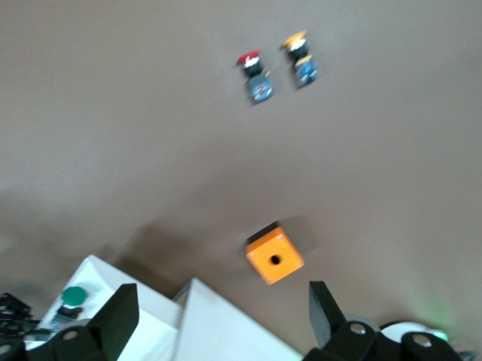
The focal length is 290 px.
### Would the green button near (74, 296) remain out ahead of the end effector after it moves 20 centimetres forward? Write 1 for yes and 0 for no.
1

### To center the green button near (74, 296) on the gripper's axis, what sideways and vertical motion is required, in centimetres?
25.7 centimetres to the left / 15.9 centimetres down

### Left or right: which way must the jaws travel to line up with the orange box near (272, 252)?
Right

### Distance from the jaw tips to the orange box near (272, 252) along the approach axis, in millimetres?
352 millimetres

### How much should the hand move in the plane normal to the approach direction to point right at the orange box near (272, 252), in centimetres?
6.7 centimetres to the right / 11.0 centimetres down

